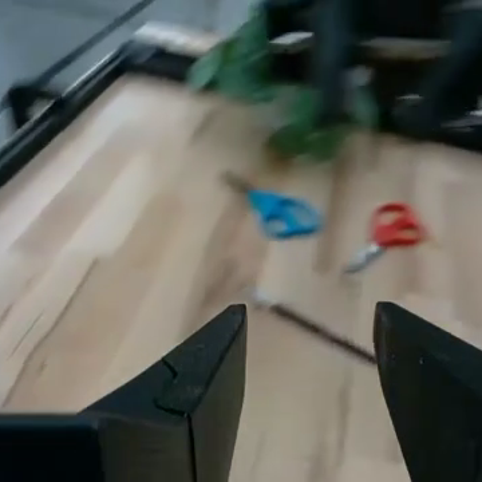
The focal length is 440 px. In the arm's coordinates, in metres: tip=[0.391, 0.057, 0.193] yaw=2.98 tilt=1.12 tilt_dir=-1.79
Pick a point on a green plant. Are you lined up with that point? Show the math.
Green plant: at (232, 72)
Going straight down, the gripper lands: below the image
Offset right in the image ≈ -0.041 m
Offset up in the image ≈ 0.410 m
Image right, in the arm's axes = (cos(yaw), sin(yaw)) = (cos(2.98), sin(2.98)) = (-0.987, 0.161)
Image up, in the arm's axes = (-sin(yaw), cos(yaw)) = (-0.161, -0.987)
Move = offset right × image right + offset up × image up = -0.041 × (-0.987, 0.161) + 0.410 × (-0.161, -0.987) = (-0.026, -0.411) m
Goal = tip + move = (0.391, 0.057) + (-0.026, -0.411) = (0.365, -0.354) m
Length of the move = √((-0.026)² + (-0.411)²) = 0.412 m
Lined up (within 0.02 m)? 0.412 ≥ 0.02, so no
